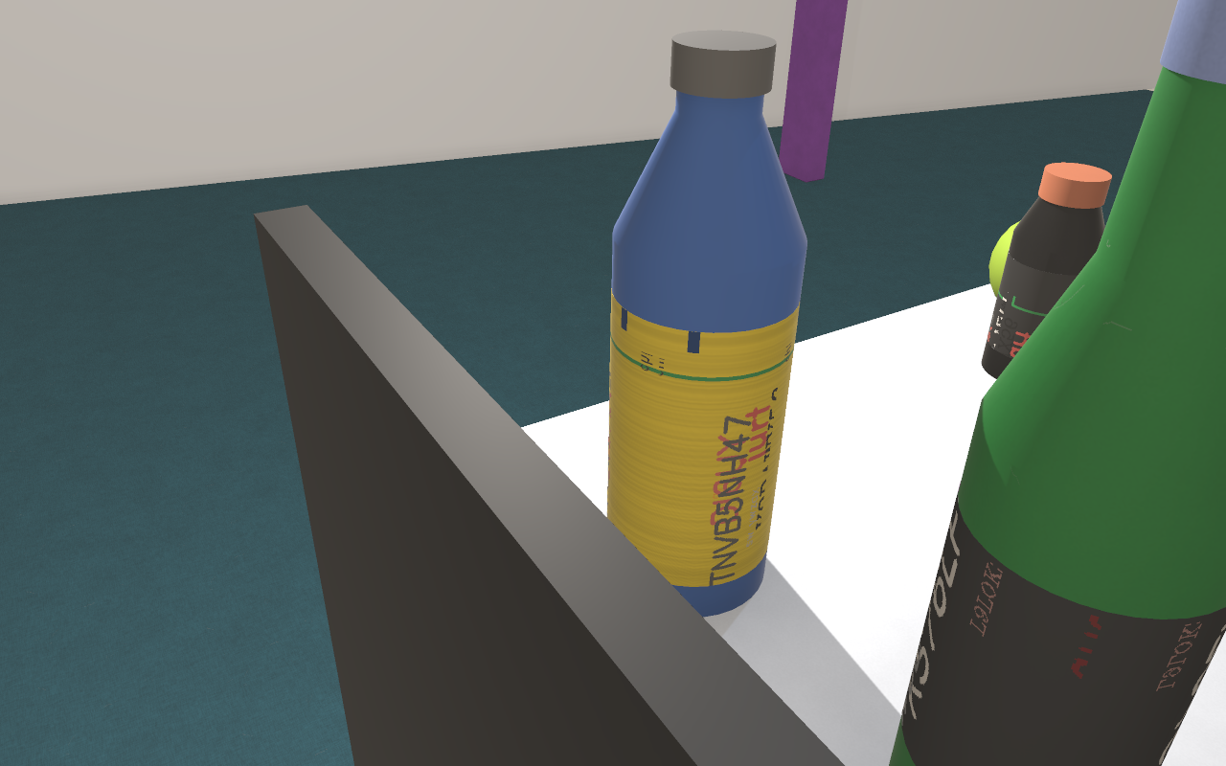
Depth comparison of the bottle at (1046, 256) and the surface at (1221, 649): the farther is the bottle at (1046, 256).
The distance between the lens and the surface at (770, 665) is 33 centimetres.
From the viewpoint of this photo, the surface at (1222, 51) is 15 centimetres away.
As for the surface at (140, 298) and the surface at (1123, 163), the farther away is the surface at (1123, 163).
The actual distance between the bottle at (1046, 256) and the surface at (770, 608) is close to 24 centimetres.
